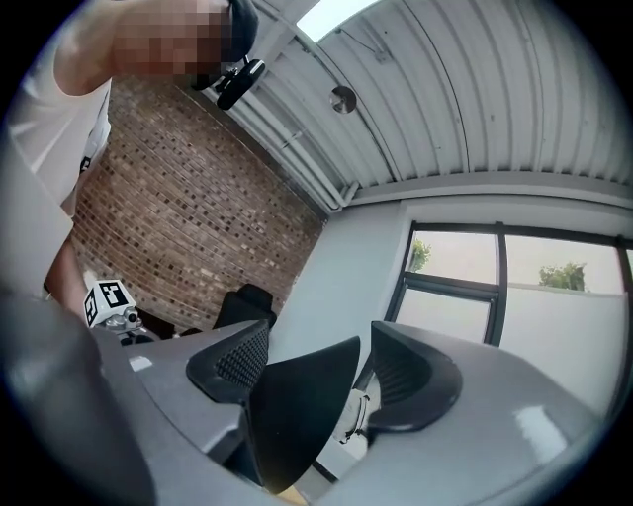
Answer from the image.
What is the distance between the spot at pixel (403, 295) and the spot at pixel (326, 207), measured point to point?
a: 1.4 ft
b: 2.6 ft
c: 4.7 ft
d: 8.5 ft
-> c: 4.7 ft
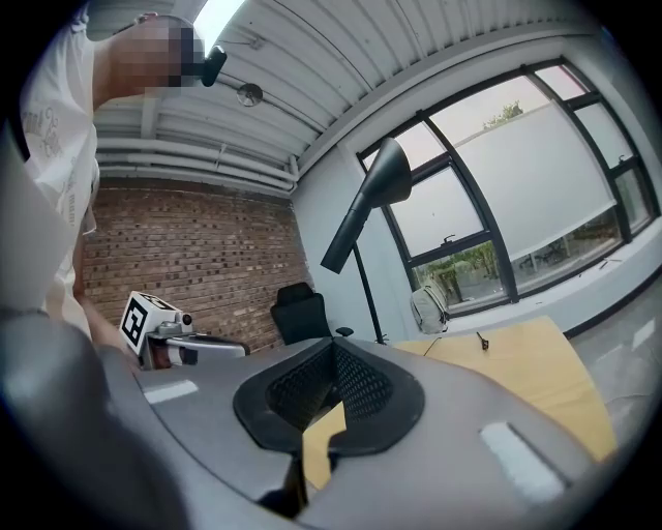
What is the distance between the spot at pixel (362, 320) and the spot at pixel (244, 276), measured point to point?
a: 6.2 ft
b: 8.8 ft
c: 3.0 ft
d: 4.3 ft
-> d: 4.3 ft
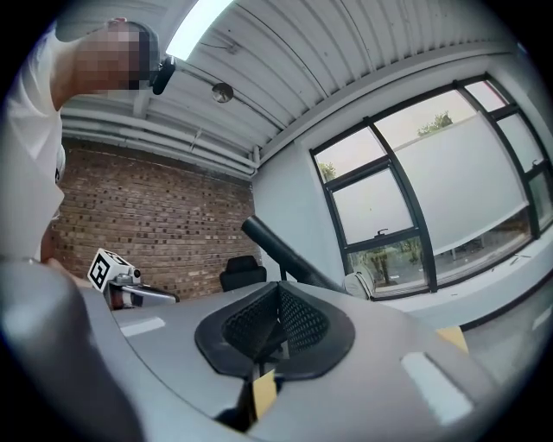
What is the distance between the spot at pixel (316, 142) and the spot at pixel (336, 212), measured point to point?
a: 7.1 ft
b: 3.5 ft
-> b: 3.5 ft
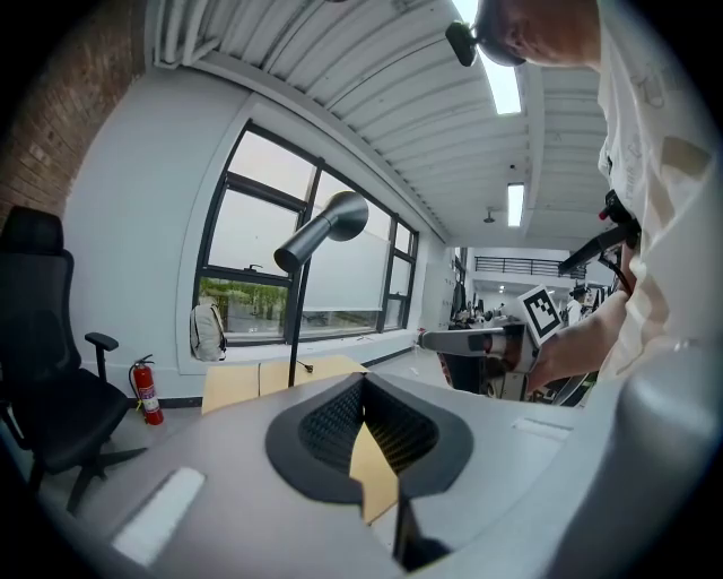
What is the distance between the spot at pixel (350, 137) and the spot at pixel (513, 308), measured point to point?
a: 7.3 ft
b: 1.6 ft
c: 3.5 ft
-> a: 7.3 ft
